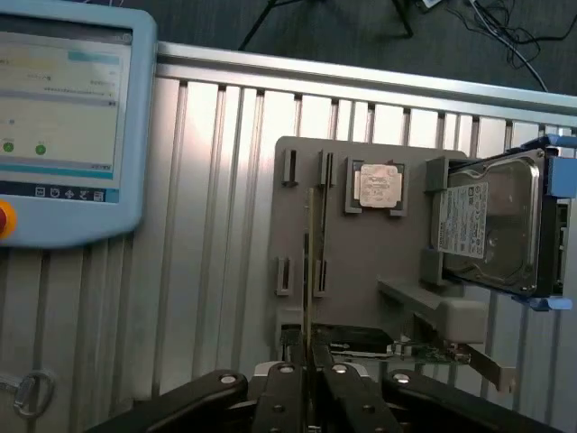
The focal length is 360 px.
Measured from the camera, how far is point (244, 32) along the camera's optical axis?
1.197 metres

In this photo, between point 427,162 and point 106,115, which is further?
point 427,162

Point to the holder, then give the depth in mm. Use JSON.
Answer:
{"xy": [361, 262], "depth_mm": 371}

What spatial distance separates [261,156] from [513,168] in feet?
0.737

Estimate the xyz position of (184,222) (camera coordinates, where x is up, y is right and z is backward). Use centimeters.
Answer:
(-0.2, -10.5, -36.2)

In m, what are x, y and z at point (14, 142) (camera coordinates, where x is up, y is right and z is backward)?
(0.071, -0.248, -0.319)

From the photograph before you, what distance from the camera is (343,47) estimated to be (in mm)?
1219

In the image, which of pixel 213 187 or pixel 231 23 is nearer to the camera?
pixel 213 187

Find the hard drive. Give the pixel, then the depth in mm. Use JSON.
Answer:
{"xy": [490, 225], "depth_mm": 275}

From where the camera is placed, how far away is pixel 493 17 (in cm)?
128.0

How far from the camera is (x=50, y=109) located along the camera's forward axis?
0.323 meters

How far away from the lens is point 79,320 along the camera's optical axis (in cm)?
35.4

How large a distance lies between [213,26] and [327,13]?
0.395 metres

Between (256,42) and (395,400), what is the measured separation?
1280mm

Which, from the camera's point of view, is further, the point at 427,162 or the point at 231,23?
the point at 231,23

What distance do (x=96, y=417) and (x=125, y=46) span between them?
363 mm

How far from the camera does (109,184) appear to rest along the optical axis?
324mm

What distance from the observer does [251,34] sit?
3.769 feet

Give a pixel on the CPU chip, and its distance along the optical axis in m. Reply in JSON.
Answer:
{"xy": [379, 186], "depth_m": 0.359}

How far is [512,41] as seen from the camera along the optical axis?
128.4 cm
